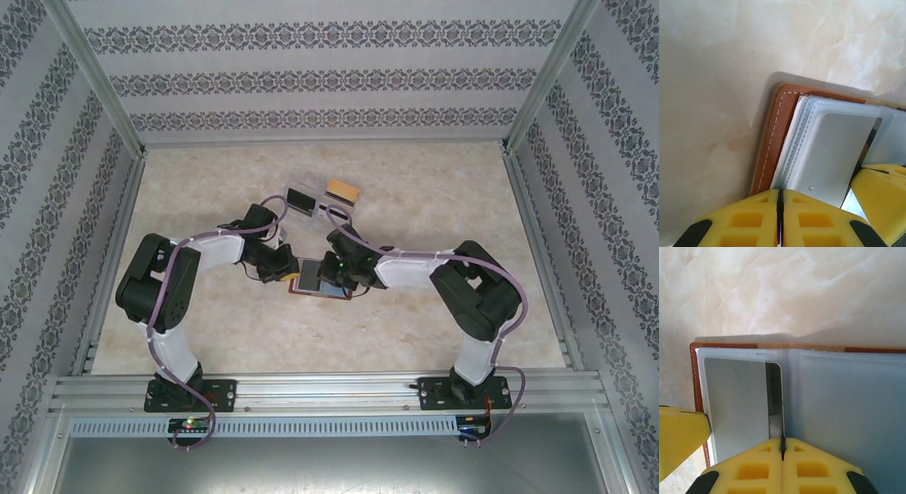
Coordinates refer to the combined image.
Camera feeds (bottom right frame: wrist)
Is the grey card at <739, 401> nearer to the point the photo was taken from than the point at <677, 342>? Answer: yes
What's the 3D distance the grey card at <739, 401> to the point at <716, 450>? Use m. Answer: 0.048 m
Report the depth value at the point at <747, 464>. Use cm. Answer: 7.0 cm
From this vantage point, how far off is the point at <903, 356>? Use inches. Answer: 2.5 in
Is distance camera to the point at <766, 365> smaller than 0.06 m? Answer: no
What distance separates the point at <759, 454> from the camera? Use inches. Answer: 2.9 in
